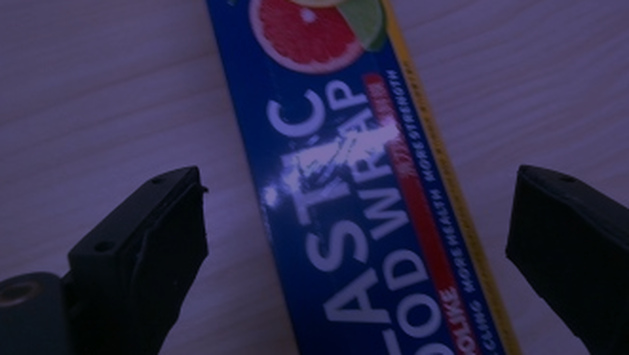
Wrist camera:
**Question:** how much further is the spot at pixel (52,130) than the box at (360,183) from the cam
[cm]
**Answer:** 4

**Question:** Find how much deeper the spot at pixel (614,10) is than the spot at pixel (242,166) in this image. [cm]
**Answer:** 4

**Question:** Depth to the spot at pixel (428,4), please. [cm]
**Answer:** 18

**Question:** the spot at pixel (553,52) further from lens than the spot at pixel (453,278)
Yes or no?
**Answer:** Yes

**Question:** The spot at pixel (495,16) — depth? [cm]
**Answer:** 18

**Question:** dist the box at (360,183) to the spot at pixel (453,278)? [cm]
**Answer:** 3

